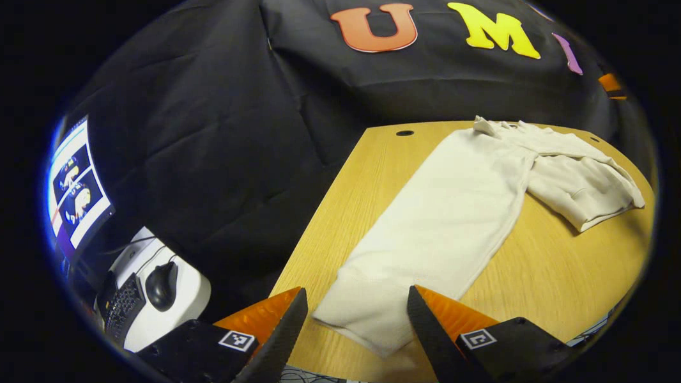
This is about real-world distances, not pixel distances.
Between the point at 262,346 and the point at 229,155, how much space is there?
0.637 metres

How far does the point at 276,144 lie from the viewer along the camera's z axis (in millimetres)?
675

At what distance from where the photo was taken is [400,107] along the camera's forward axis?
65.7 cm

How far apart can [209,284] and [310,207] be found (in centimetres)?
61.5

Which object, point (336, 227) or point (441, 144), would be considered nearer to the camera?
point (336, 227)

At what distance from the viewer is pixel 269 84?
0.602 m

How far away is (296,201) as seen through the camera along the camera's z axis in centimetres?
77.2

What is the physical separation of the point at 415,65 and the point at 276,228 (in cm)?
83.6

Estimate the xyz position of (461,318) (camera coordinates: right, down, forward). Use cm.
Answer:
(6.2, 7.5, 7.3)

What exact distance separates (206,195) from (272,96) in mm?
436

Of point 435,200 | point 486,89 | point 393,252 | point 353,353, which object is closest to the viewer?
point 353,353

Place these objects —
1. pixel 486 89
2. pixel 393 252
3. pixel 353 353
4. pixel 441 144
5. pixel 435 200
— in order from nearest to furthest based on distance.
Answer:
pixel 353 353
pixel 393 252
pixel 435 200
pixel 441 144
pixel 486 89

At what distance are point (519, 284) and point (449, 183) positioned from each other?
0.180 m

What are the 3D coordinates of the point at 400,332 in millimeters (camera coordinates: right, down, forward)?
(39, 108, 103)

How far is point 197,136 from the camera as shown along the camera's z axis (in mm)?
483

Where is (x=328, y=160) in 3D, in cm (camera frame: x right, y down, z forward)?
(-5.3, -14.6, 84.3)

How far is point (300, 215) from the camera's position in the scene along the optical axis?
790mm

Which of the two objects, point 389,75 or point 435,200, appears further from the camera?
point 389,75

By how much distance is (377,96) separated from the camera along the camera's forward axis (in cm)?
65.3

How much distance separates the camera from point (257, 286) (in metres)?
0.714

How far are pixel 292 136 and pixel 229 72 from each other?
1.217 feet

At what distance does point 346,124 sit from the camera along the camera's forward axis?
752mm

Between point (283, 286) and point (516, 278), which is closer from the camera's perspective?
point (516, 278)
